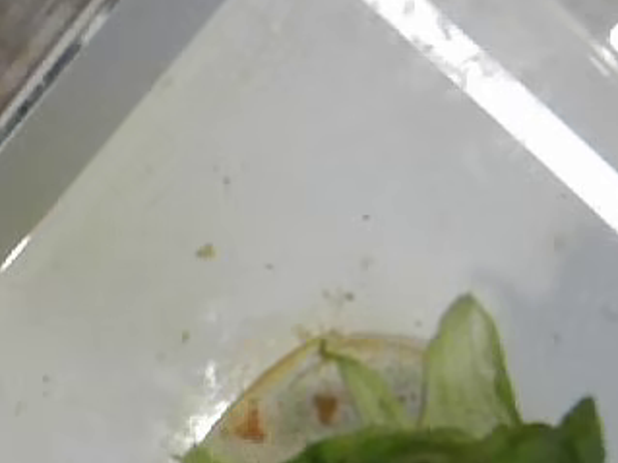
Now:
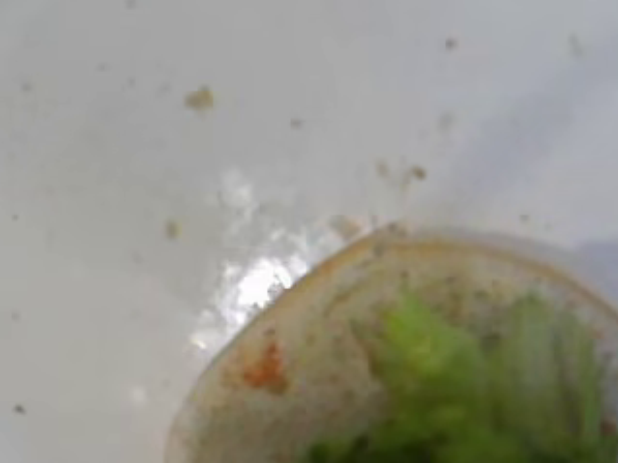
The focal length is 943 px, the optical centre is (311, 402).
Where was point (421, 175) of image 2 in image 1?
[350, 298]
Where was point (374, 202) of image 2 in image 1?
[321, 315]
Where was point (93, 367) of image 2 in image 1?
[125, 435]
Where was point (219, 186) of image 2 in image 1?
[217, 308]
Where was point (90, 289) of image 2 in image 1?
[125, 380]
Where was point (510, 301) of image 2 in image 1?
[411, 375]
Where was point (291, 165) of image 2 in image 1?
[265, 293]
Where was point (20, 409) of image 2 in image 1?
out of view
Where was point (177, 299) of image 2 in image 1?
[187, 384]
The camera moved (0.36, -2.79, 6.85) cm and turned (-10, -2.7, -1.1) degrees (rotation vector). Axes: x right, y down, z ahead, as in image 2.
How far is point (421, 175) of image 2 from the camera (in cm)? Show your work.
Match in image 1: (350, 298)
Lens distortion: small
Without the rotation = (350, 298) rotated by (10, 2.7, 1.1) degrees = (401, 127)
Shift in y = 127 - 175 = -48 px
Pixels from centre = 127 - 402 = -275 px
Depth = (focal length * move down - pixels from centre * move ahead) / shift = (943 * (-2.79) - (-275) * 6.85) / (-48) = (-2630.97 - (-1883.75)) / (-48) = -747.22 / (-48) = 15.6 cm
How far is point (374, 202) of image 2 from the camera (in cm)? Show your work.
Match in image 1: (321, 315)
Lens distortion: small
Without the rotation = (321, 315) rotated by (10, 2.7, 1.1) degrees = (370, 145)
Shift in y = 145 - 202 = -57 px
Pixels from centre = 145 - 402 = -257 px
Depth = (focal length * move down - pixels from centre * move ahead) / shift = (943 * (-2.79) - (-257) * 6.85) / (-57) = (-2630.97 - (-1760.45)) / (-57) = -870.52 / (-57) = 15.3 cm
